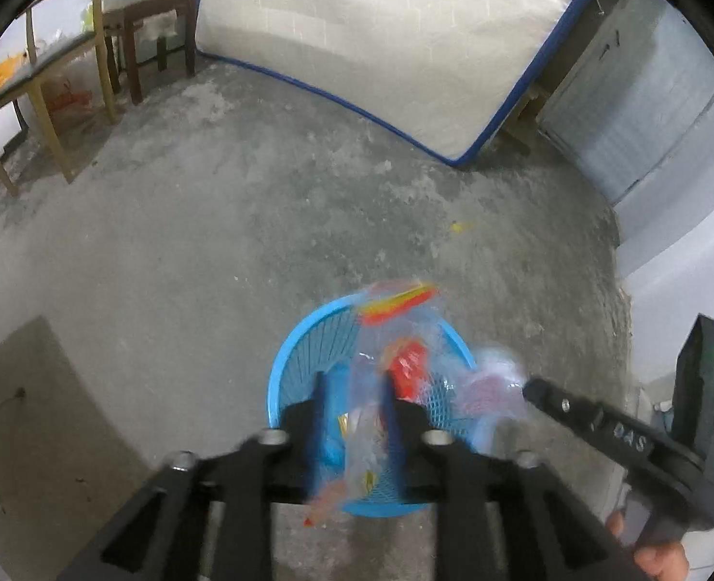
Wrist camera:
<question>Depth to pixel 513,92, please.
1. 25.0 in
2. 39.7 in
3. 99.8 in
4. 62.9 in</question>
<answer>1. 25.0 in</answer>
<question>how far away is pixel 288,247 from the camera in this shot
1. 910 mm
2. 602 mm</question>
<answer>2. 602 mm</answer>
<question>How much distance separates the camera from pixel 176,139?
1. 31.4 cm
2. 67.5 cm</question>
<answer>2. 67.5 cm</answer>
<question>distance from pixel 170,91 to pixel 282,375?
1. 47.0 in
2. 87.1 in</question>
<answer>1. 47.0 in</answer>
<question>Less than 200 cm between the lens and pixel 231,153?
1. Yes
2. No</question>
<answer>1. Yes</answer>
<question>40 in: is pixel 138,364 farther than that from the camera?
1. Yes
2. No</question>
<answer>2. No</answer>
